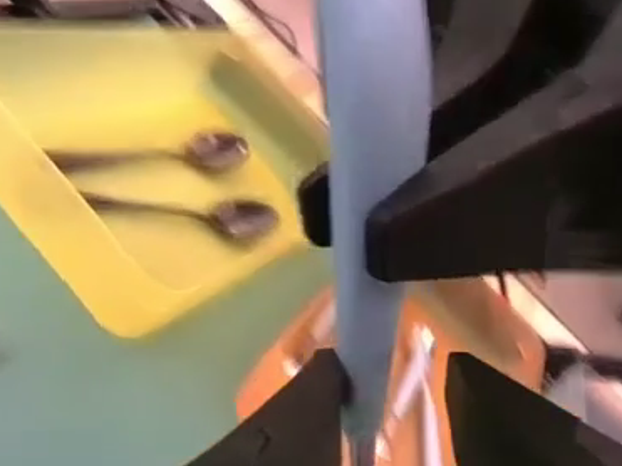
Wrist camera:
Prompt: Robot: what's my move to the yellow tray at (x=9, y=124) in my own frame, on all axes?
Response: 7.3 inches to the left, 1.4 inches up, 7.4 inches forward

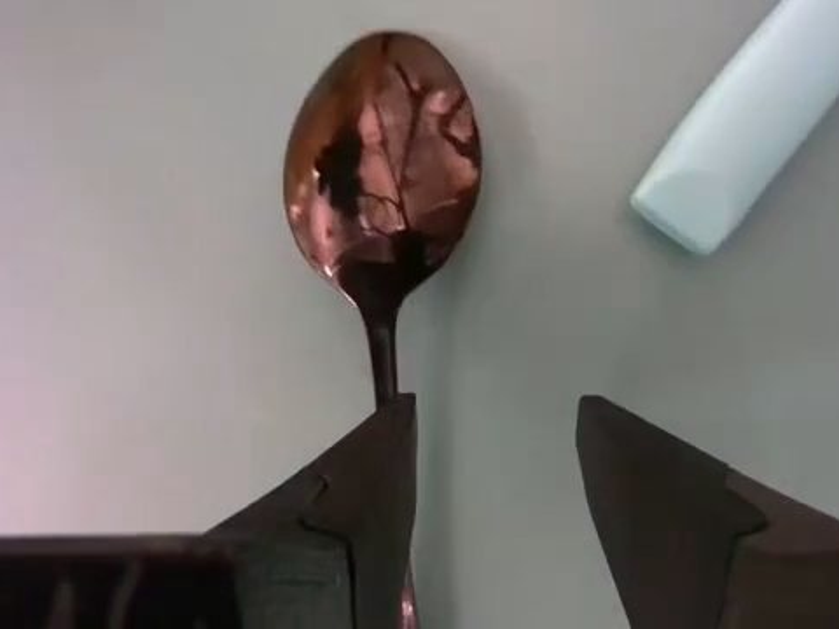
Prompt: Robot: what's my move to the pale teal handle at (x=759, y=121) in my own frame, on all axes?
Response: 1.9 inches to the right, 2.1 inches up, 0.6 inches forward

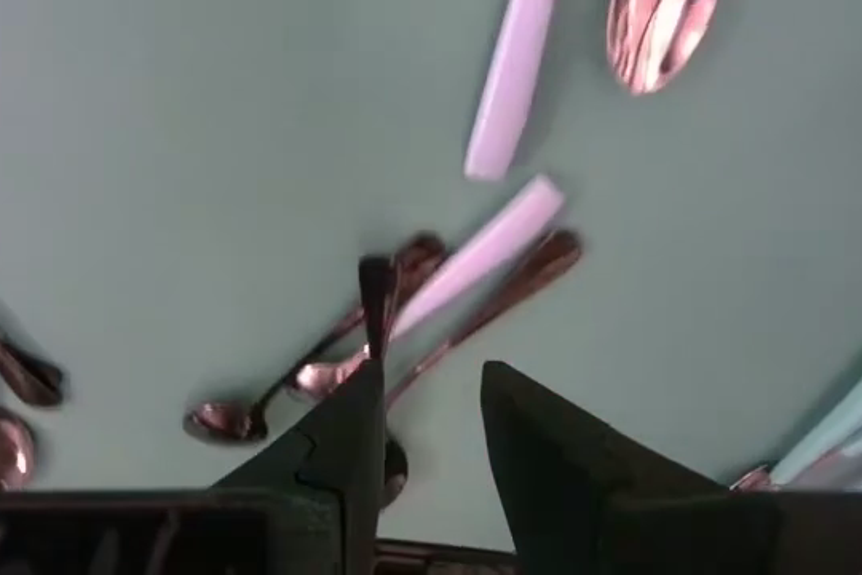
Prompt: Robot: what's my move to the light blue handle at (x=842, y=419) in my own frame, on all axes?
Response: 9.1 inches to the right, 4.0 inches down, 5.4 inches forward

